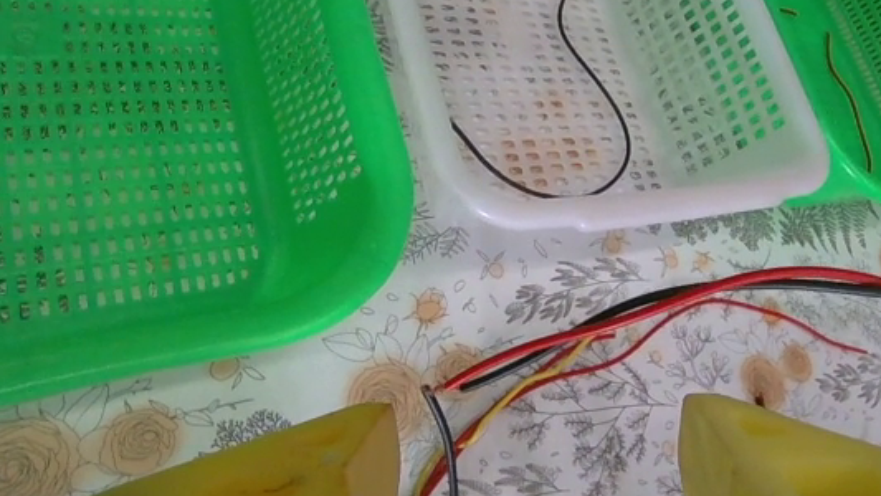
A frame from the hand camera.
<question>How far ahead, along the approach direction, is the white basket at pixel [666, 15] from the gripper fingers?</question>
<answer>42.2 cm.</answer>
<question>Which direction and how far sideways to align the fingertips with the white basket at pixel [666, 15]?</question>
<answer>It's 10.0 cm right.</answer>
